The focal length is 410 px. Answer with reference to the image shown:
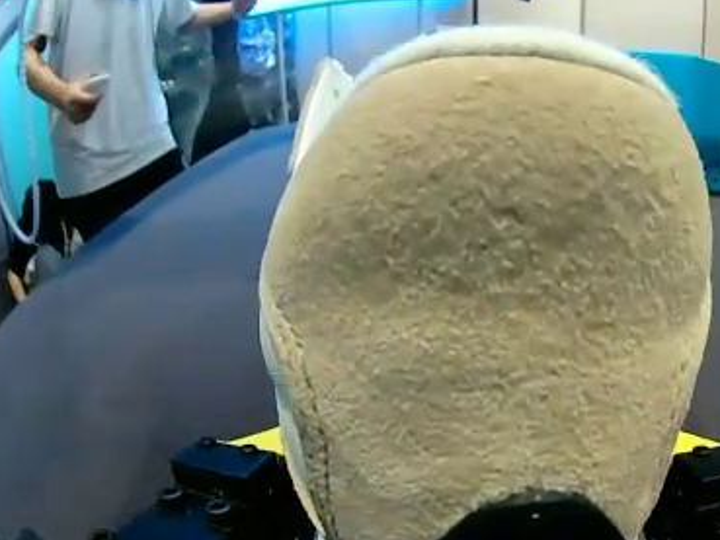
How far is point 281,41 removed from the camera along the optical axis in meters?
1.91

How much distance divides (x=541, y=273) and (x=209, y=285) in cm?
25.2

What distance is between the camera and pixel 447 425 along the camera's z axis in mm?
50

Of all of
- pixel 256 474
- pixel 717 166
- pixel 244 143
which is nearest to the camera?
pixel 256 474

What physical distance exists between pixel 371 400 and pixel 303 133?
0.271 feet

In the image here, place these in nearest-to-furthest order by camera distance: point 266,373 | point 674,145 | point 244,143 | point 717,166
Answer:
point 674,145 < point 266,373 < point 717,166 < point 244,143

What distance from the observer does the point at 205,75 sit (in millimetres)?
1975

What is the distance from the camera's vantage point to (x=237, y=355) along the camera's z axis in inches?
7.70

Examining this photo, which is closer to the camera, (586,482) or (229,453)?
(586,482)

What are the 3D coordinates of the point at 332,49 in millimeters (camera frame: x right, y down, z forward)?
(-199, -1097, 1877)

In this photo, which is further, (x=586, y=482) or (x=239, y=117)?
(x=239, y=117)

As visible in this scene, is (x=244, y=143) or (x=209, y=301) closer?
(x=209, y=301)

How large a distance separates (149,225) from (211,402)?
0.31 m

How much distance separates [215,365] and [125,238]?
27.4 cm

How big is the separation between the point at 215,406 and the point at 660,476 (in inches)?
6.50

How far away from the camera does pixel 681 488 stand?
0.05 m

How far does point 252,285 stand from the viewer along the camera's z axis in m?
0.26

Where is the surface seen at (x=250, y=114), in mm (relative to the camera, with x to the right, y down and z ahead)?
(-641, -833, 2105)

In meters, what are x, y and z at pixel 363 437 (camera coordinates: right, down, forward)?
(0.000, 0.023, 0.053)

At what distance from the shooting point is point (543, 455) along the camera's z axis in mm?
47

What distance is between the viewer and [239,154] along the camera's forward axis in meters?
0.67

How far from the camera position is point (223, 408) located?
6.50 inches

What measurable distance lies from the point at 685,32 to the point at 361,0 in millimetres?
1828
